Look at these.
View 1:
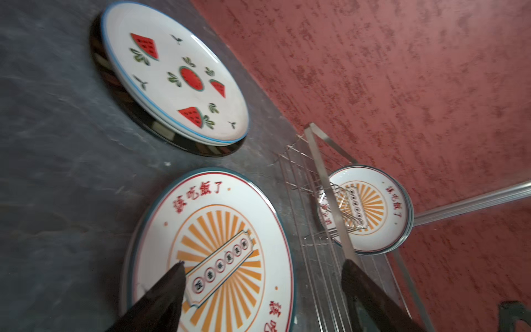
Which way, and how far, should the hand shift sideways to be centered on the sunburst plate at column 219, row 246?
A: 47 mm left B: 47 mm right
A: 47 mm left
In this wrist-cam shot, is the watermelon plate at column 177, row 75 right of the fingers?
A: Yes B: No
B: No
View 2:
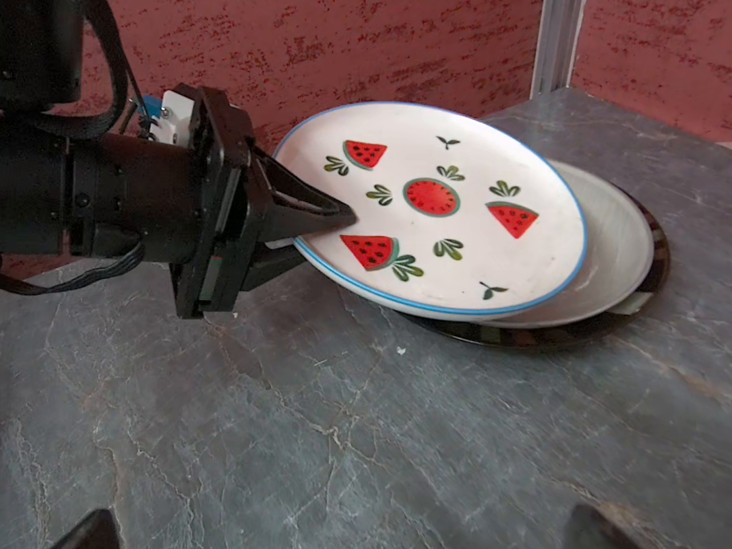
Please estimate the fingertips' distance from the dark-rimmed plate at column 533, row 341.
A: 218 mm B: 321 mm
A: 218 mm
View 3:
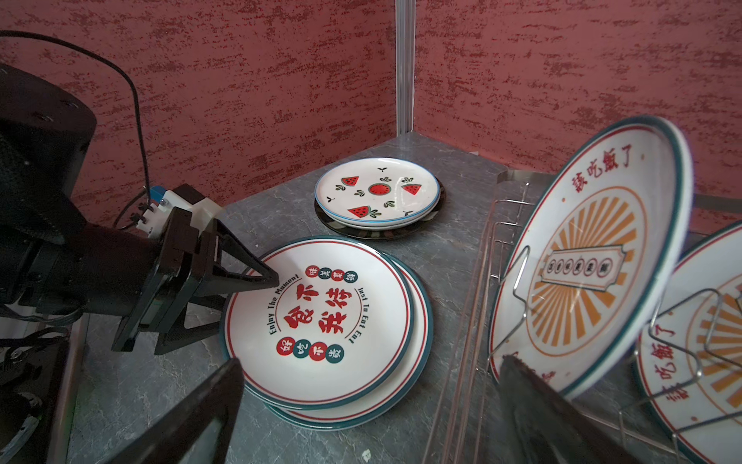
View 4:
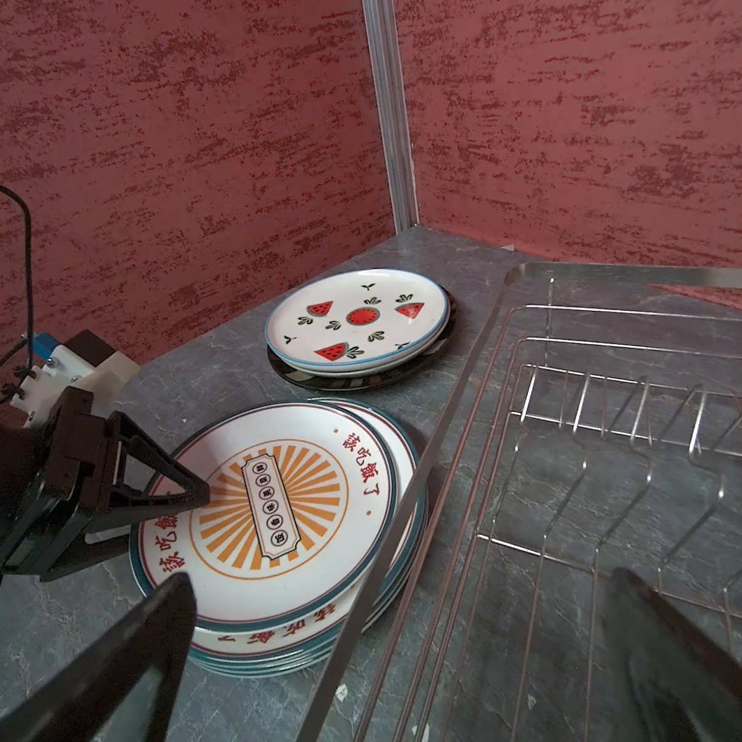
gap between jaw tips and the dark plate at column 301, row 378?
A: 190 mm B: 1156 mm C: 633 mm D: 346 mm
D: 346 mm
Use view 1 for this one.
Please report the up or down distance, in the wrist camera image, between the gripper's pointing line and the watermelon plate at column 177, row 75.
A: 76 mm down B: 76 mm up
B: 76 mm up
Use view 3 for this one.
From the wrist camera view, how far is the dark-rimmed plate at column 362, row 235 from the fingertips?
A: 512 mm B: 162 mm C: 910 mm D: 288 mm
D: 288 mm
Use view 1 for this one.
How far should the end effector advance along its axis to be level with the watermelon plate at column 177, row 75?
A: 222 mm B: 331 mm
A: 222 mm
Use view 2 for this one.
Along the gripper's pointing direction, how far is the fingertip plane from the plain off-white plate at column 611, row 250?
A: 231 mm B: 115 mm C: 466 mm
A: 231 mm
